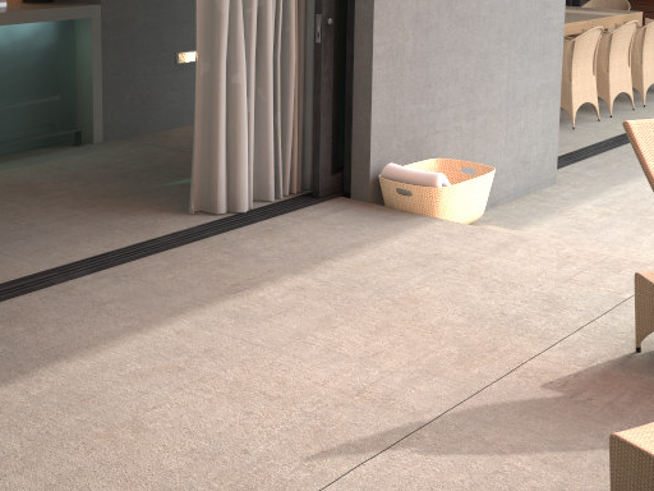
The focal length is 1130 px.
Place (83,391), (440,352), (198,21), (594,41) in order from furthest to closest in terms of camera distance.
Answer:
(594,41) → (198,21) → (440,352) → (83,391)

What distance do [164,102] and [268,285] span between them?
3.26 m

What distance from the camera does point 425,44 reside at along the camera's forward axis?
245 inches

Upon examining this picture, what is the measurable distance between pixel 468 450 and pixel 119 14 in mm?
4665

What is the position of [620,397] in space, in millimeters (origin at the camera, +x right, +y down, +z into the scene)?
(957, 486, 3815)

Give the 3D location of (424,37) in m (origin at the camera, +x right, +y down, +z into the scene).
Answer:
(0.54, -1.15, 6.20)

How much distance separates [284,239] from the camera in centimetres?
541

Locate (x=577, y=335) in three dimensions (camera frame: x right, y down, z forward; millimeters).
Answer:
(936, 328, 4322)

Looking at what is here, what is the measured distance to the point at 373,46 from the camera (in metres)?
5.84

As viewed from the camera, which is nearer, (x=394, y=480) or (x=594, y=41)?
(x=394, y=480)

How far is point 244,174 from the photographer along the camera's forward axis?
18.7 ft

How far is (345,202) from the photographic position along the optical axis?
239 inches

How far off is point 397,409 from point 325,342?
595 millimetres

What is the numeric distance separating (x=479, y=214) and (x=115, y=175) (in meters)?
2.07

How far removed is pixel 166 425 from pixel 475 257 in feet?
6.85

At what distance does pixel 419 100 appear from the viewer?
628cm

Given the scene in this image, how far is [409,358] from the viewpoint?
4080 millimetres

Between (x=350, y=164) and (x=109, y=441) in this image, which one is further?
(x=350, y=164)

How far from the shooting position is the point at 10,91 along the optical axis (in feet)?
22.6

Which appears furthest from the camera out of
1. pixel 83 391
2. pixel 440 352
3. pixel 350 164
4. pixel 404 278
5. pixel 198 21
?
pixel 350 164

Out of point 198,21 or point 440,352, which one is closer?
point 440,352

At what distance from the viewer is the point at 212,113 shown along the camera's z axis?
558 cm

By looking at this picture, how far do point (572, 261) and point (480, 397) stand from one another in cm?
158
